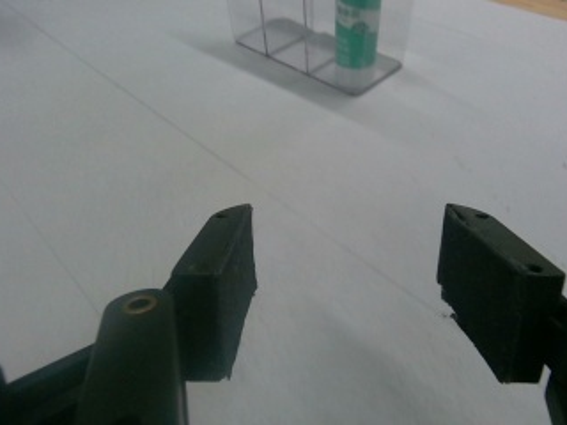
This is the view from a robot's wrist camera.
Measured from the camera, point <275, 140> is 227 mm away.
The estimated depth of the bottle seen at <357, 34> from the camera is 228 mm.
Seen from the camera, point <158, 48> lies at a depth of 315 mm.
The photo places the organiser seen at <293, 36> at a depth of 261 mm.
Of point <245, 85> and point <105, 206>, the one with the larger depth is point <245, 85>.
